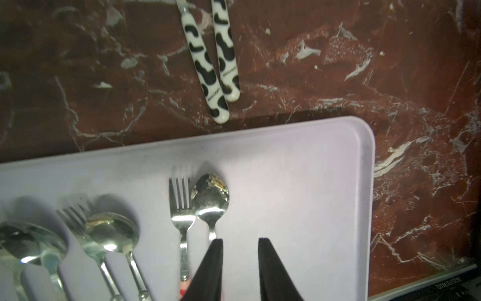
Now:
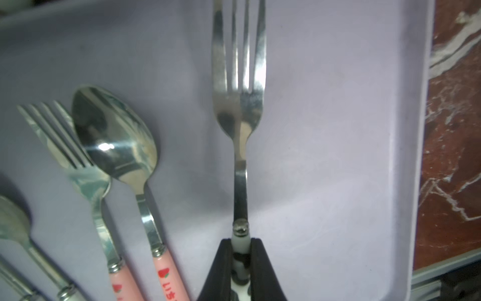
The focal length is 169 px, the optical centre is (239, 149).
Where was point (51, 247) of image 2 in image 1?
[142, 260]
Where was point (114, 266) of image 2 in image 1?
[185, 277]
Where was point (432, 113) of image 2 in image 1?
[378, 195]
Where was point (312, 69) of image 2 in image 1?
[316, 168]
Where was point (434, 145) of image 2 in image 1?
[380, 213]
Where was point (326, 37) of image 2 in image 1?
[324, 154]
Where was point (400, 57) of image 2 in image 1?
[361, 167]
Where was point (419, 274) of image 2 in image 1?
[373, 299]
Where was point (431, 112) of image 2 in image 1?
[377, 194]
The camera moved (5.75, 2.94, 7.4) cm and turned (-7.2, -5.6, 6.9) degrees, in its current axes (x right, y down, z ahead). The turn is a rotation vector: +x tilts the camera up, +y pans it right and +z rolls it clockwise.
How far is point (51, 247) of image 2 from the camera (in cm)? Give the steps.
Match in image 1: (142, 260)
Lens distortion: small, but non-square pixels can throw off triangulation
Depth ~ 11.1 cm
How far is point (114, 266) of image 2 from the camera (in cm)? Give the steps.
Match in image 1: (185, 277)
Lens distortion: small, but non-square pixels can throw off triangulation
Depth ~ 11.0 cm
